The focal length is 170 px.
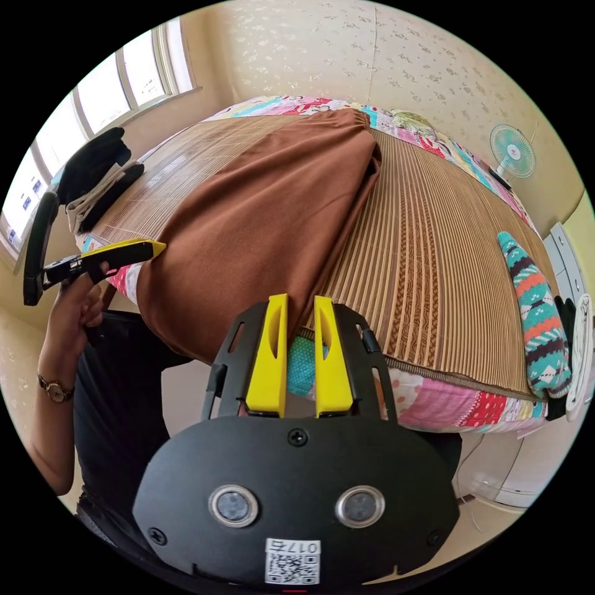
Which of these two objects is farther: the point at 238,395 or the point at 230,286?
the point at 230,286

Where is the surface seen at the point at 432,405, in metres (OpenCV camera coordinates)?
(0.145, 0.108, 0.132)

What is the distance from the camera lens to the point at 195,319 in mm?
161

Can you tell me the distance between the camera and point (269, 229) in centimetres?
18.4

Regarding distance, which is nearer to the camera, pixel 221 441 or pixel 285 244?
pixel 221 441

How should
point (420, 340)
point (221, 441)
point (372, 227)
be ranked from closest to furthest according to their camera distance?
point (221, 441) → point (420, 340) → point (372, 227)

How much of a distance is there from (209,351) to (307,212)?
0.191 meters

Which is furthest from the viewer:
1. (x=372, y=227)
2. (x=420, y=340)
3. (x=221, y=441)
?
(x=372, y=227)

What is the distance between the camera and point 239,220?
18.8 cm

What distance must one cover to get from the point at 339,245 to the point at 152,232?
0.296 m

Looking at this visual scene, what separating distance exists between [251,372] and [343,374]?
0.040m

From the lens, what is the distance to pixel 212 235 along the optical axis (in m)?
0.182

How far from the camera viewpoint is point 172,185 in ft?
0.902

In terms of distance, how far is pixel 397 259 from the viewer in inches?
7.57

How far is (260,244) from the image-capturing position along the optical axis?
0.178 meters

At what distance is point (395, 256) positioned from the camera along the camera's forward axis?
19.4 centimetres

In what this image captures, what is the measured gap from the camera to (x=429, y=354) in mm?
145

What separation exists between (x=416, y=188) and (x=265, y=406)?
0.436m

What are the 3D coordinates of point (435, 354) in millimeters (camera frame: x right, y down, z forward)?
(145, 52, 144)

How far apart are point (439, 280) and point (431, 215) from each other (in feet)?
0.480

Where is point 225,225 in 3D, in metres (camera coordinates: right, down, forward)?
(-0.088, -0.096, 0.187)

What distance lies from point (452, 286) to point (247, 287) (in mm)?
255

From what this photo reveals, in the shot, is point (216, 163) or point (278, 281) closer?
point (278, 281)
